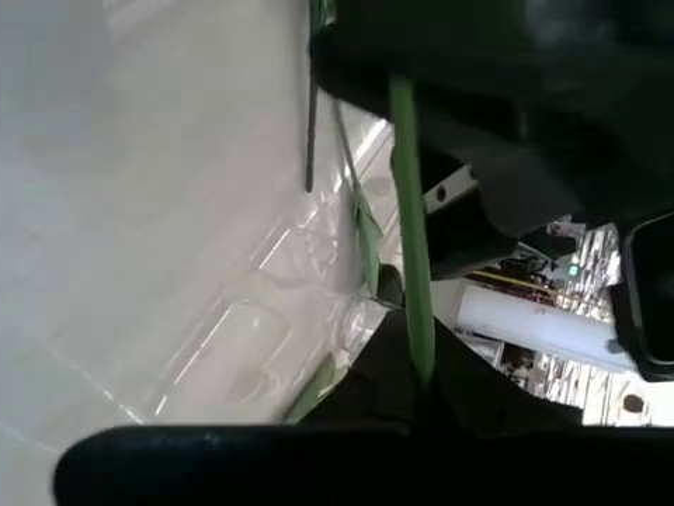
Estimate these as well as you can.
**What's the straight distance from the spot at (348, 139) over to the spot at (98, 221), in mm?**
about 210mm

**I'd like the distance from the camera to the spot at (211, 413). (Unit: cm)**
about 27.7cm

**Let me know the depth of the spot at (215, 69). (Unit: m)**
about 0.209m

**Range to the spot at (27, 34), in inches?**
about 5.5in

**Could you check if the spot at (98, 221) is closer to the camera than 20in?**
yes

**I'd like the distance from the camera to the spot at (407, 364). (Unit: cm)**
about 7.6cm

